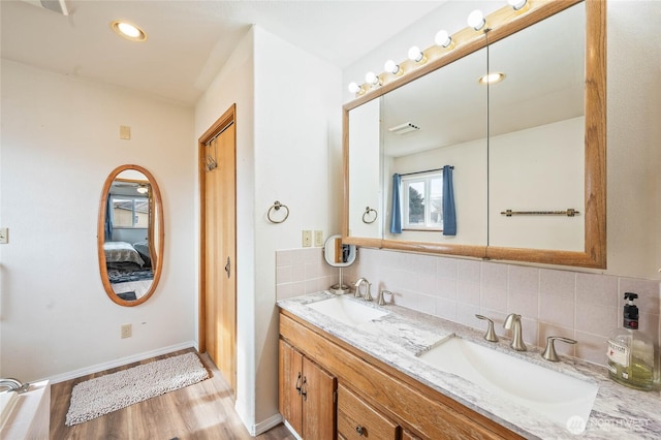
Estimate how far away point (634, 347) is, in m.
0.820
